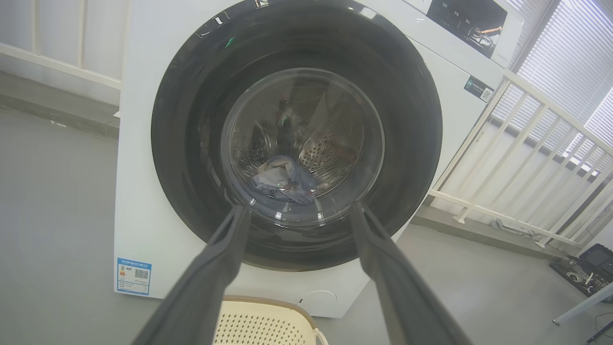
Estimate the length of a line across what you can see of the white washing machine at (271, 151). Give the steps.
Physical size ~ 58.7 cm
Edges: (118, 145), (450, 160)
Apparent size = sqrt((450 - 118)**2 + (160 - 145)**2) = 332 px
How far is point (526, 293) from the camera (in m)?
1.094
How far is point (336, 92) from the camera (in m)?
0.376
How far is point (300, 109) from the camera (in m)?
0.404
